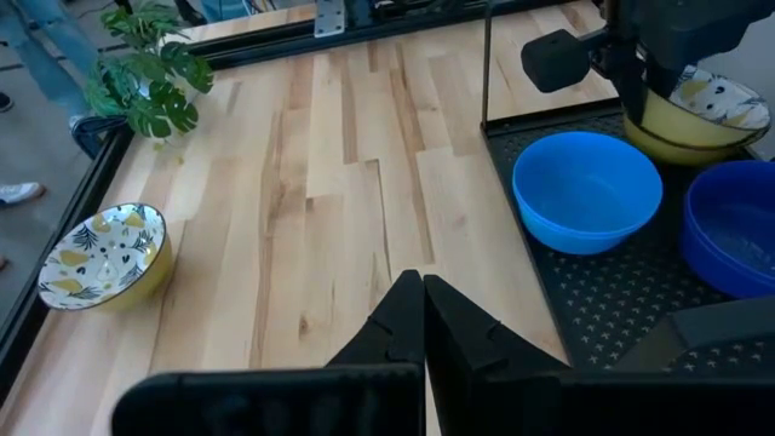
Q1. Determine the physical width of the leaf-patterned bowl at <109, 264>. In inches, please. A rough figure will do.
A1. ~5 inches.

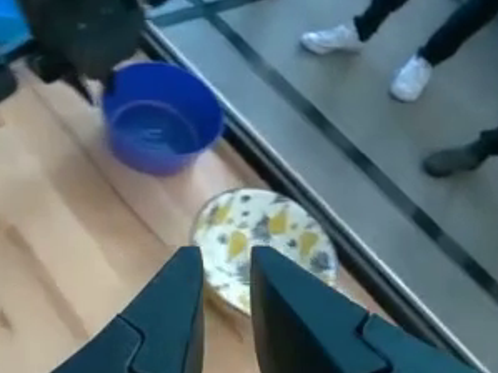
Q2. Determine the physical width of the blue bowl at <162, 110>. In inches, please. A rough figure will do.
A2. ~5 inches.

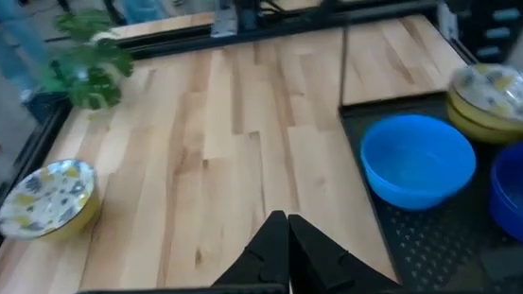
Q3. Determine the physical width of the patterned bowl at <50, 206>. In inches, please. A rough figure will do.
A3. ~5 inches.

